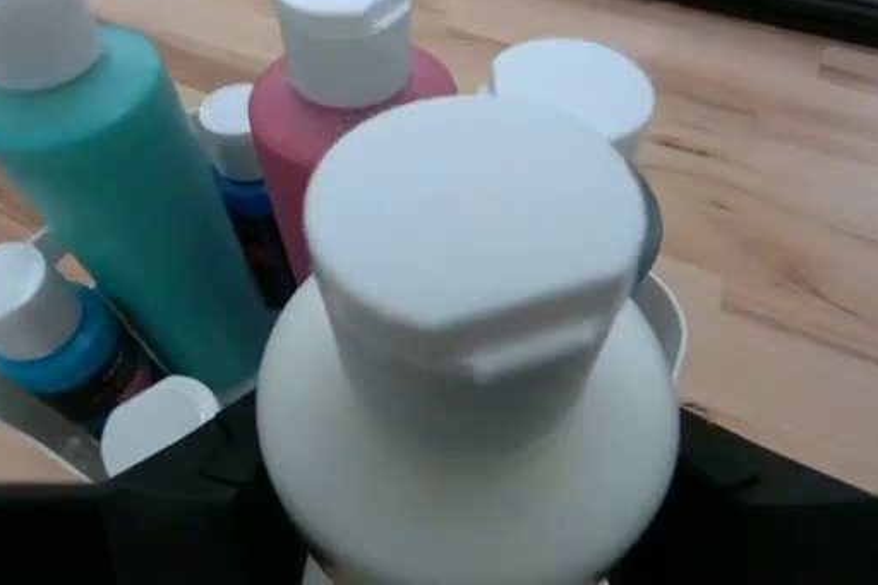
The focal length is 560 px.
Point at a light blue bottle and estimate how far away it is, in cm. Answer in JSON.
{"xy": [72, 114], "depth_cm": 12.7}
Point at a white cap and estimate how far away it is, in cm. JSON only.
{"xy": [343, 4], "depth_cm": 10.1}
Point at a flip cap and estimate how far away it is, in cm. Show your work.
Location: (565, 71)
Edges: (506, 50), (650, 118)
Size in pixels = √((650 − 506)² + (118 − 50)²) = 159 px
Real size ≈ 2.6 cm
Distance = focal length × real size / size in pixels = 560 × 2.6 / 159 = 9.2 cm
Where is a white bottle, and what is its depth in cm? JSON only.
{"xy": [481, 292], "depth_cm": 3.7}
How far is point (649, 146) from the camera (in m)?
0.313
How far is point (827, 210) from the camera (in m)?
0.285
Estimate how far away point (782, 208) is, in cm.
28.5
